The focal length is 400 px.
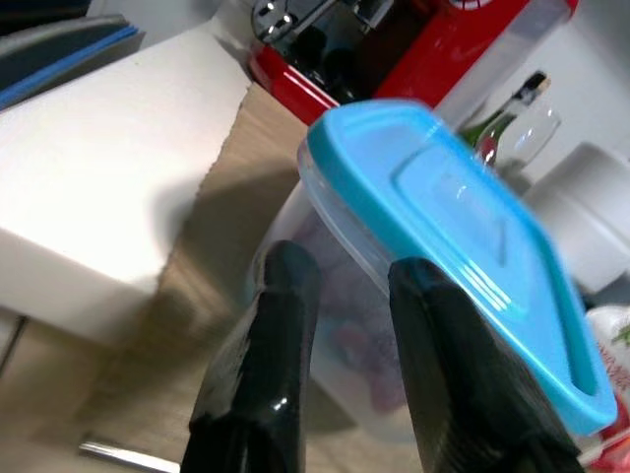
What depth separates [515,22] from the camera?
0.399 metres

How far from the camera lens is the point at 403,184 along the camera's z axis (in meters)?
0.163

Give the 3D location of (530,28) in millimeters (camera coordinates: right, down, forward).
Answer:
(218, -214, 405)

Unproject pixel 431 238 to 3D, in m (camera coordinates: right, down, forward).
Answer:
(0.034, 0.000, 0.119)

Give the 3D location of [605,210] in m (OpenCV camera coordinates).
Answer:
(0.385, -0.037, 0.529)

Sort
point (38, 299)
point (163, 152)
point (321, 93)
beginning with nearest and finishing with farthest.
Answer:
point (38, 299), point (163, 152), point (321, 93)

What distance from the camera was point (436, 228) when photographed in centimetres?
13.6

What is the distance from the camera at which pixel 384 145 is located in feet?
0.612

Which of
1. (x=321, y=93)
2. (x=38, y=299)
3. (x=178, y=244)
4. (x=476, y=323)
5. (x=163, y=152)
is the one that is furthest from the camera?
(x=321, y=93)

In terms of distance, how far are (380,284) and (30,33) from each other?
0.444m

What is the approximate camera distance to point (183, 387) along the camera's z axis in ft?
0.478

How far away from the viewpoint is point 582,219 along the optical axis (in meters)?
0.543

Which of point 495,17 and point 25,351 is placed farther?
point 495,17

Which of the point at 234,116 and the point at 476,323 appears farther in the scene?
the point at 234,116

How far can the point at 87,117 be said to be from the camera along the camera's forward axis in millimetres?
191

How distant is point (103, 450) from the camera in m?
0.158

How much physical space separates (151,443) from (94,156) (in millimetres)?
121

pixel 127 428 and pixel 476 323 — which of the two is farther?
pixel 127 428

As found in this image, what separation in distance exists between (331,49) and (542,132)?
0.336 metres

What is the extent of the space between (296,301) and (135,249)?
3.93 inches

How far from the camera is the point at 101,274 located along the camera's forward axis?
0.134m

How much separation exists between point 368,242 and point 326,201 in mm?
18

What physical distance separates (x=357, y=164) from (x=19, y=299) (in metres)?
0.121
